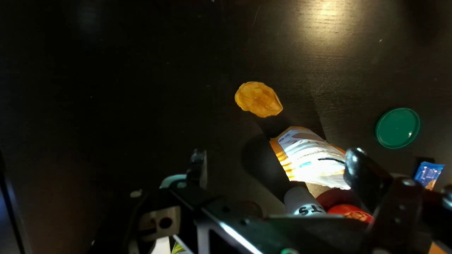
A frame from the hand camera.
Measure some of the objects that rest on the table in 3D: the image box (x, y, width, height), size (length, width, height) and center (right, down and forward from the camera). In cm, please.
1. crumpled paper wrapper: [235, 81, 48, 37]; [8.9, 5.6, 1.8]; [6.3, -5.2, 48.5] cm

